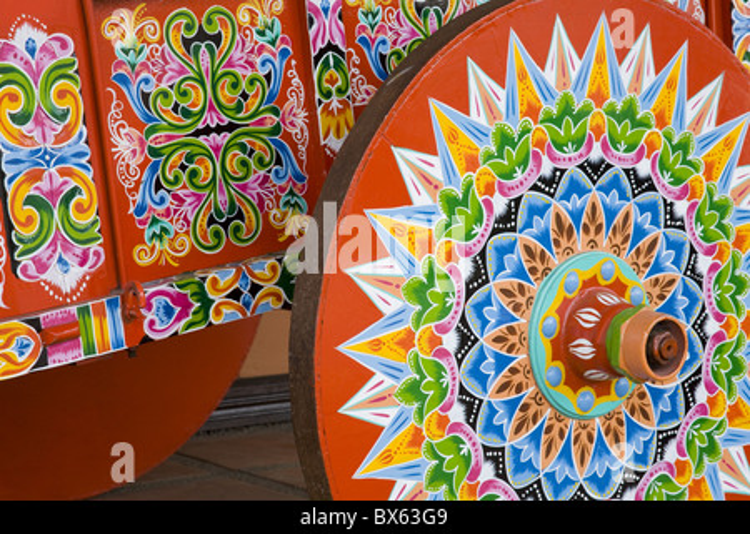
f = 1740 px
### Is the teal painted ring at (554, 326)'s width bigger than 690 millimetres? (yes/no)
no

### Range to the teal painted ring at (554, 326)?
I'd estimate 308.6 centimetres.

